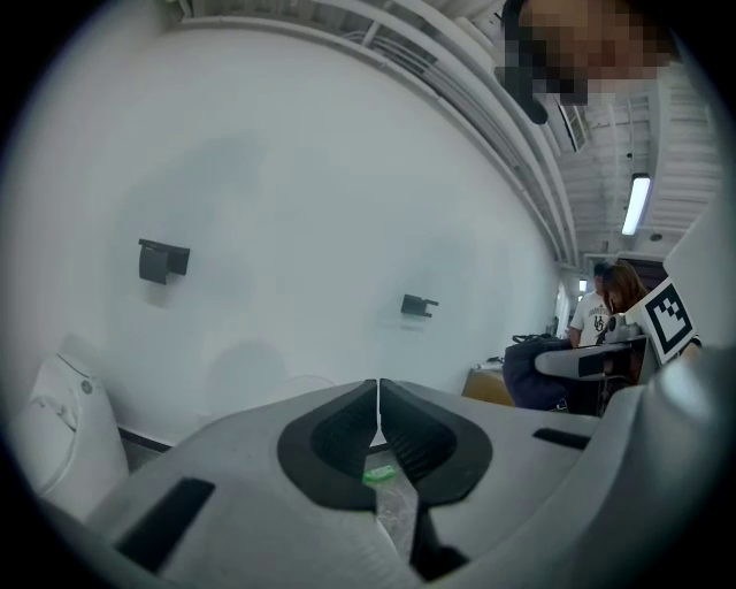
The estimated depth of pixel (300, 303) from the camera is 67cm.
Measured point to point, pixel (390, 429) and pixel (495, 203) are 178cm apart.
The camera sees pixel (390, 429) at a depth of 9cm.
From the viewpoint of this photo, pixel (376, 267) is 81cm away.
